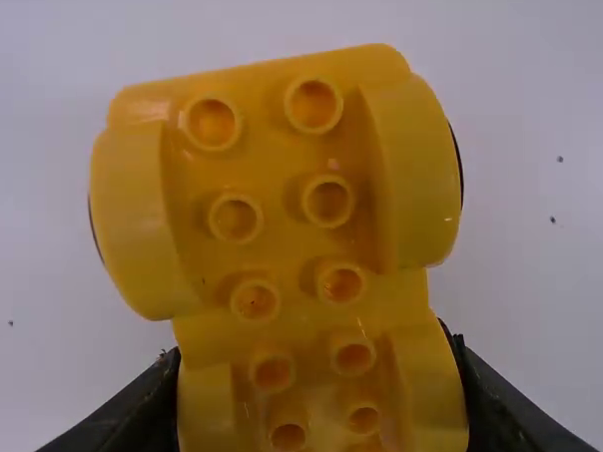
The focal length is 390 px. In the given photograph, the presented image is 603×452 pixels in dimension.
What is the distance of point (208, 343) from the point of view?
78mm

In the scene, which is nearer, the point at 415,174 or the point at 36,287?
the point at 415,174

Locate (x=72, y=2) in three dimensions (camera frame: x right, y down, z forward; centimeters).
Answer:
(-7.6, -7.5, 13.1)

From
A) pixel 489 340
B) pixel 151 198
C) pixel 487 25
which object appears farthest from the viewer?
pixel 489 340

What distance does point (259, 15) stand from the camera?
0.421 ft

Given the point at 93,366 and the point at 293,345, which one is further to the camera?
the point at 93,366

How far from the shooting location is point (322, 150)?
7.1cm

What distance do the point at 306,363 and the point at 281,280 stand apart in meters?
0.019

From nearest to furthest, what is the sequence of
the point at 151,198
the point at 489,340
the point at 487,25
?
the point at 151,198 → the point at 487,25 → the point at 489,340

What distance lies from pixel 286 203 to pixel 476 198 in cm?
9.0

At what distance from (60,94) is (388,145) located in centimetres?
12.7

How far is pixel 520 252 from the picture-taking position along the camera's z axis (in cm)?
13.8

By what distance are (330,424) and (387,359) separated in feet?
0.064

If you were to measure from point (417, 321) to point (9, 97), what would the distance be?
0.506 feet

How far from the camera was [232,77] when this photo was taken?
0.072m

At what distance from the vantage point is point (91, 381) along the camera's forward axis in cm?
15.8

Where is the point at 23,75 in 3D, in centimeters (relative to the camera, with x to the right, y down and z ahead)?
(-9.7, -5.2, 13.7)

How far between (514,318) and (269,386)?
108mm

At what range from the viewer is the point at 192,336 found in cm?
7.7

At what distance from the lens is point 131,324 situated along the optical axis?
0.152 metres

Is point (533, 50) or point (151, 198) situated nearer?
point (151, 198)

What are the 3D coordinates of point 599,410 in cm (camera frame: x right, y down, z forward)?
(11.6, 7.2, 14.7)

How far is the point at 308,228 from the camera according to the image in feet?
0.241
